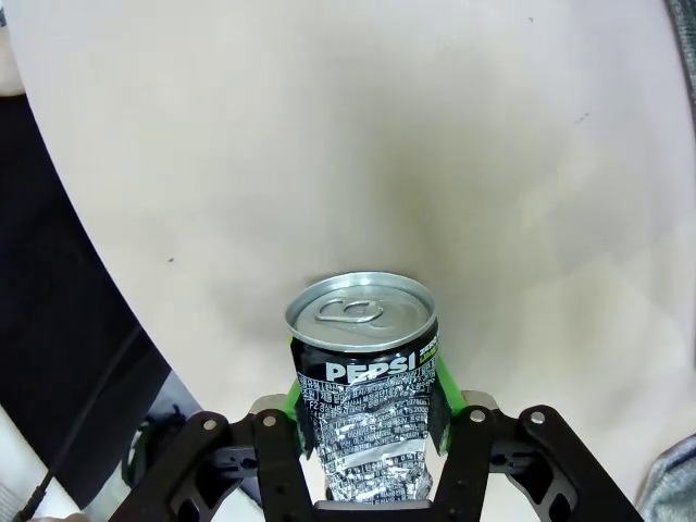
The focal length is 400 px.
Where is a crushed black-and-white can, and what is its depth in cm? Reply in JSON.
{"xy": [364, 348], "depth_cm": 11.2}
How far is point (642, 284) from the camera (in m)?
0.134
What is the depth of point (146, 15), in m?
0.115
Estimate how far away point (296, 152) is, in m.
0.134
